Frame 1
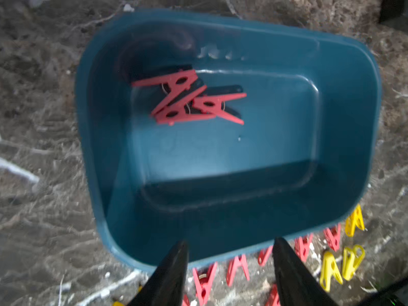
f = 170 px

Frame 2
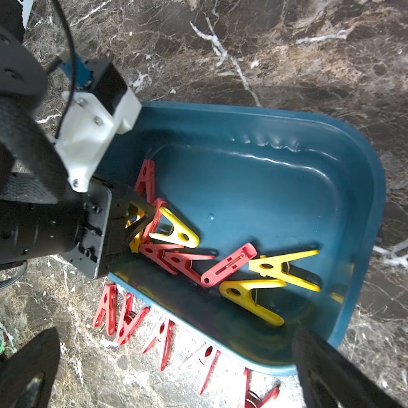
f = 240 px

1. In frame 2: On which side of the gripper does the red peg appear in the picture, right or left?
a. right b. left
b.
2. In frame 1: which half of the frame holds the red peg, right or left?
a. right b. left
a.
